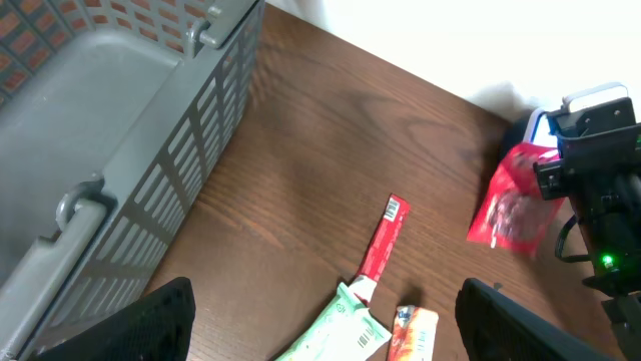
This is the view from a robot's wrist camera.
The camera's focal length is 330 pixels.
> How far is the pale green pouch laterally from where the fingertips are?
0.027 meters to the right.
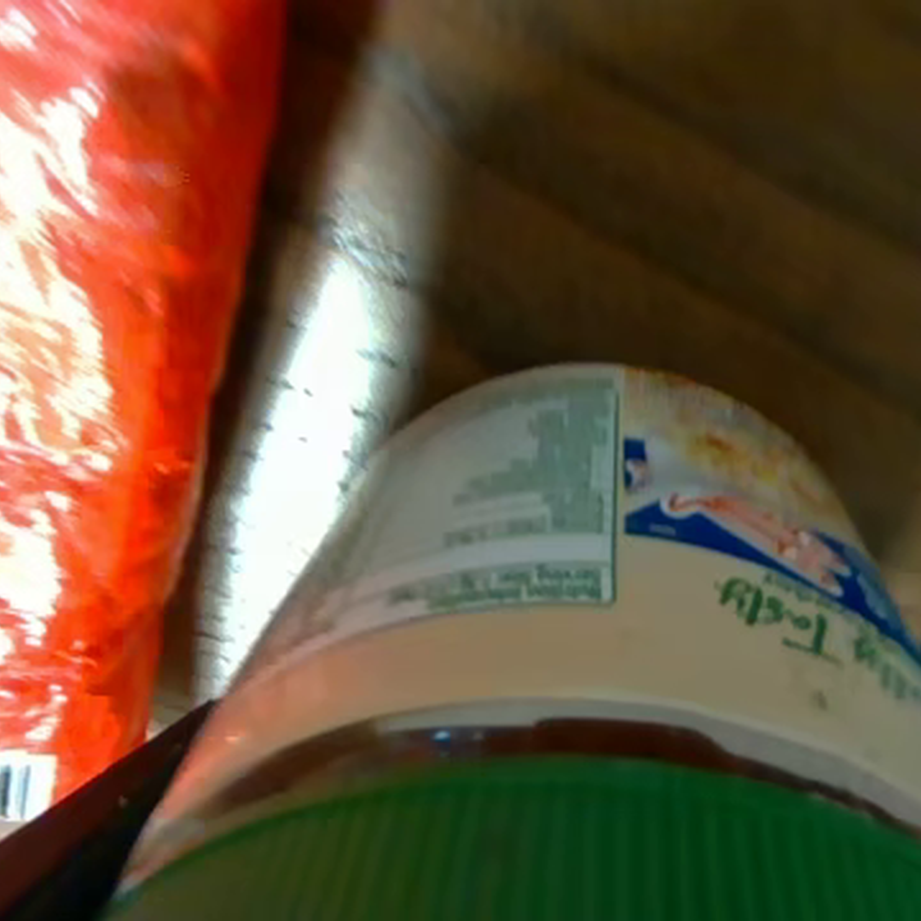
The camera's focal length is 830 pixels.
> How far is the red pouch laterally from where the fingertips are?
0.041 meters to the left.
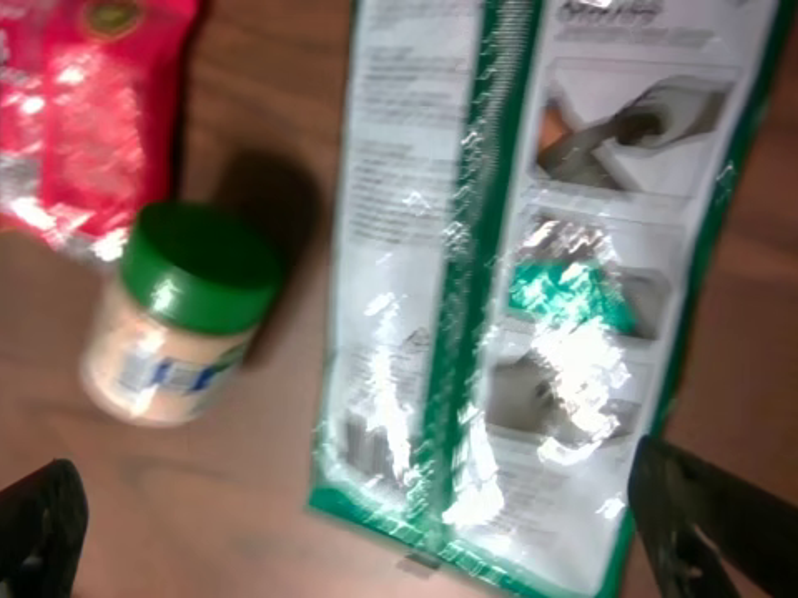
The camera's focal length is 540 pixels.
> How far is the red pouch seen at (x=88, y=100) laterally from where the fingertips are?
0.116 meters to the left.
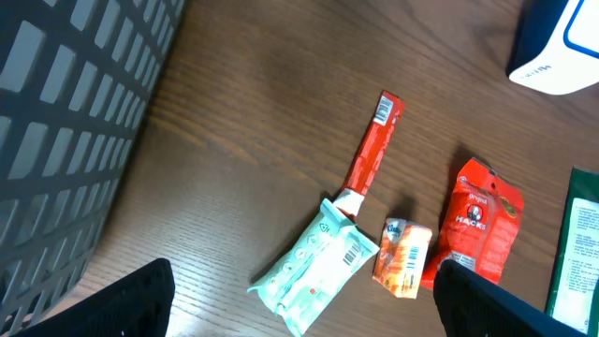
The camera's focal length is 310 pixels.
> How far is the package seen at (x=483, y=216) laterally from where the fingertips are?
0.201 meters to the right.
